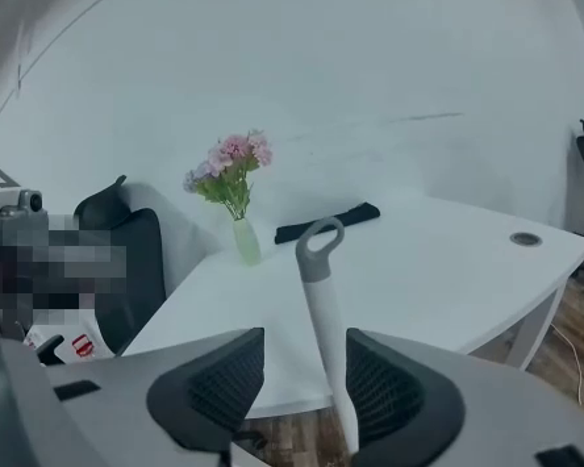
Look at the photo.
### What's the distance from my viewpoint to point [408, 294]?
25.5 cm

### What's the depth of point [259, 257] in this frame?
51.7 cm

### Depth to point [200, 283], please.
48.0 cm

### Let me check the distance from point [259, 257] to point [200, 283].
16.8 cm

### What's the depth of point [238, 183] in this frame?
43.2 cm

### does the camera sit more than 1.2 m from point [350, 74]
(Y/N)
N

